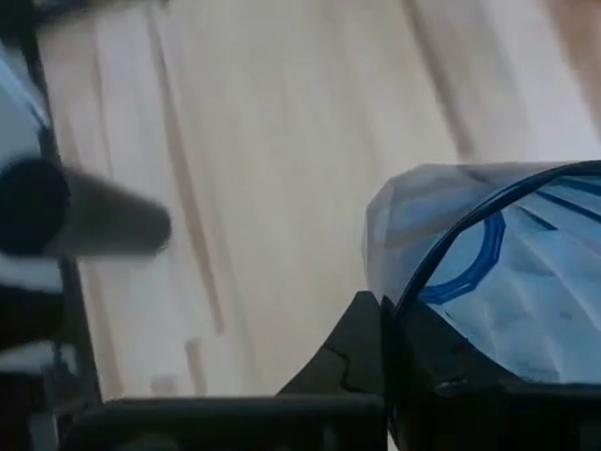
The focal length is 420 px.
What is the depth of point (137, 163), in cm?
41.4
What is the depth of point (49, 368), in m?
0.406
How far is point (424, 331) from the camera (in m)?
0.080
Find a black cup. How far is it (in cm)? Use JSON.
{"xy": [57, 213], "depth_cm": 28.6}
